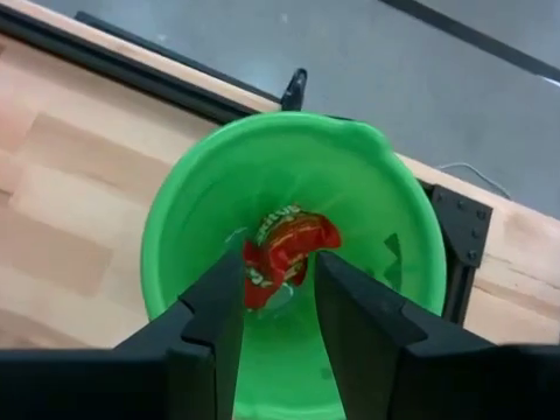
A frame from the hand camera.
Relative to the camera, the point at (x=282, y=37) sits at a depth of 1338 millimetres.
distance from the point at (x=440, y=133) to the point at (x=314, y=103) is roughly 472 millimetres
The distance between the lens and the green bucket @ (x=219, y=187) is 250 millimetres.
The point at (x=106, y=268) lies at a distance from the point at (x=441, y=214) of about 298 millimetres.
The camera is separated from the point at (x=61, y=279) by 297 millimetres.
